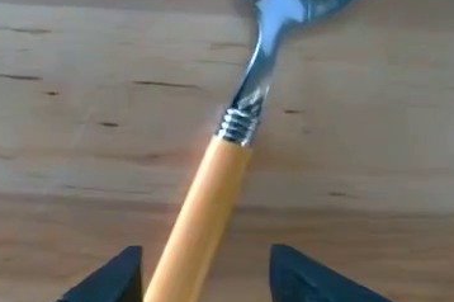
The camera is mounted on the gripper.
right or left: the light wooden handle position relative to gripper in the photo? left
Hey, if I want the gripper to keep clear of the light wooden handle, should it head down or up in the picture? up
